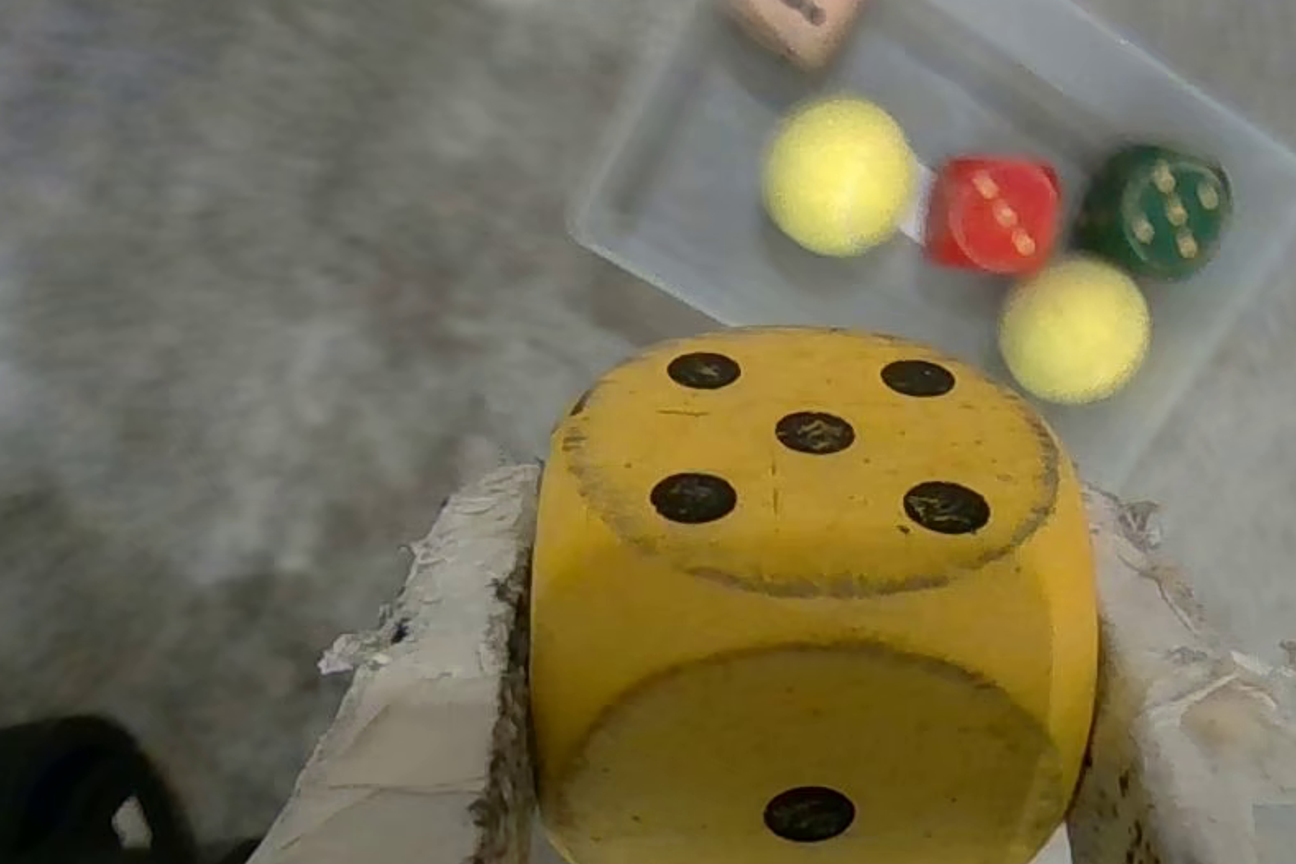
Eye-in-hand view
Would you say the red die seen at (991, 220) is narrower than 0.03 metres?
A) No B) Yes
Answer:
A
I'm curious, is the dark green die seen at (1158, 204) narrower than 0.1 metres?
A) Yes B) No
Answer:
A
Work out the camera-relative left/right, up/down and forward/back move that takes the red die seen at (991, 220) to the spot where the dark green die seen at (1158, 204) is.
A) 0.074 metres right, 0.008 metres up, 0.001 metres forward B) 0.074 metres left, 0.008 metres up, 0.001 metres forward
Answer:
A
